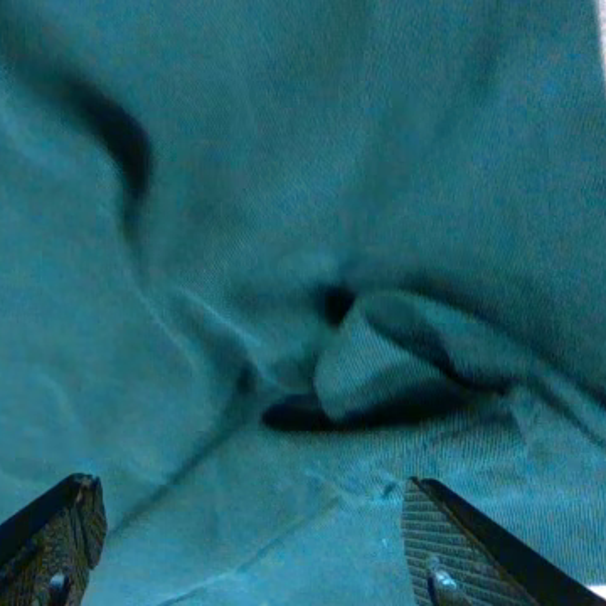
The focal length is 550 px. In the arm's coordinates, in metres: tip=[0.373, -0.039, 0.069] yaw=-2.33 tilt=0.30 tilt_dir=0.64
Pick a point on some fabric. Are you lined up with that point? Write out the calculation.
Fabric: at (199, 249)
Going straight down, the gripper lands at: (329, 328)
Offset right in the picture ≈ -0.041 m
Offset up in the picture ≈ 0.020 m
Picture right, in the arm's axes = (cos(yaw), sin(yaw)) = (cos(-2.33), sin(-2.33)) = (-0.688, -0.725)
Picture up, in the arm's axes = (-sin(yaw), cos(yaw)) = (0.725, -0.688)
Move = offset right × picture right + offset up × picture up = -0.041 × (-0.688, -0.725) + 0.020 × (0.725, -0.688) = (0.043, 0.016) m
Target = tip + move = (0.373, -0.039) + (0.043, 0.016) = (0.416, -0.023) m
Distance to move = √(0.043² + 0.016²) = 0.046 m
Lined up (within 0.02 m)? 0.046 ≥ 0.02, so no
